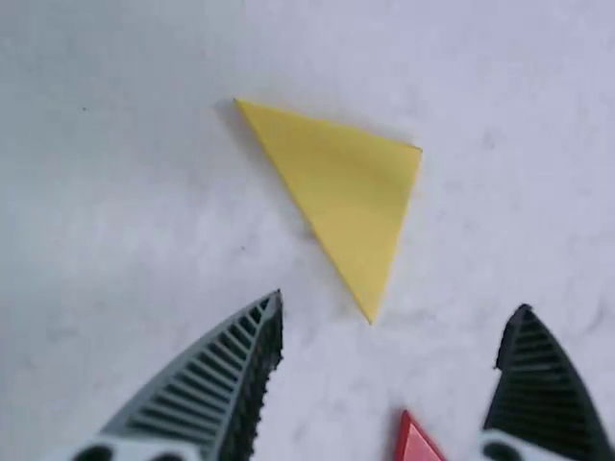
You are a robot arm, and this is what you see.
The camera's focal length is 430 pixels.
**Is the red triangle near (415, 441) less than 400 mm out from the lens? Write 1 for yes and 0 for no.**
1

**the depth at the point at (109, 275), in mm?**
~161 mm.

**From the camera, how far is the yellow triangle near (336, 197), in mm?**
~162 mm.

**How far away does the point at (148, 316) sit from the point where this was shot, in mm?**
~165 mm.

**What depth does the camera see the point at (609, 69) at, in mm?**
~163 mm.

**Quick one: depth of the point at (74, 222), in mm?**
~157 mm.

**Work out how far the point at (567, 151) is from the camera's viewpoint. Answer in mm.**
~166 mm.

